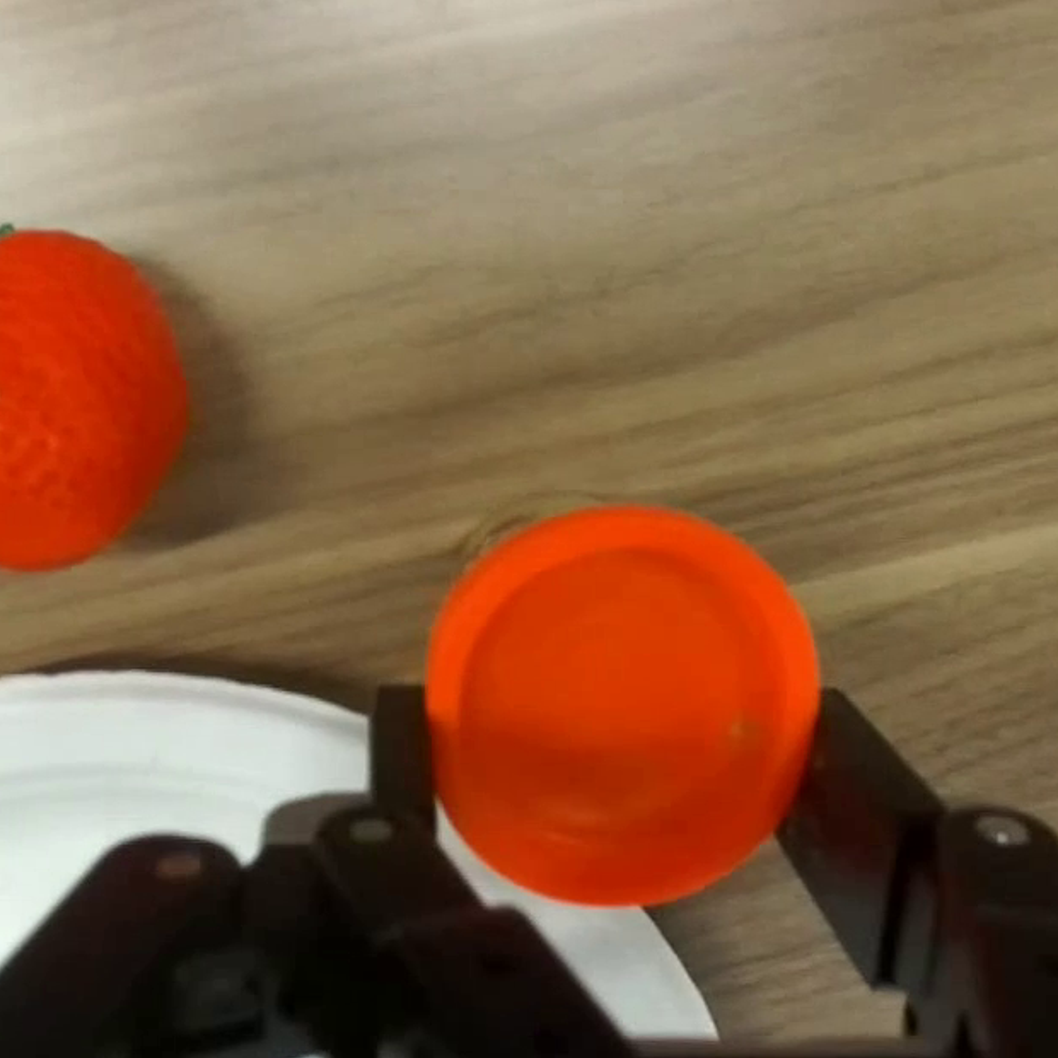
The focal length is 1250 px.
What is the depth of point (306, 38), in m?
0.188
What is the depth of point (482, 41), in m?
0.188
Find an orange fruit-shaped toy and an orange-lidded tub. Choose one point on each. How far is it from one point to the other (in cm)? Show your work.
Orange fruit-shaped toy: at (26, 400), depth ≈ 15.8 cm
Orange-lidded tub: at (625, 700), depth ≈ 15.9 cm
Difference across the image ≈ 8.5 cm
Depth difference = 15.9 − 15.8 = 0.1 cm
Total distance = √(difference across the image² + depth difference²) = √(8.5² + 0.1²) = 8.5 cm
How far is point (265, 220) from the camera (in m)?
0.194
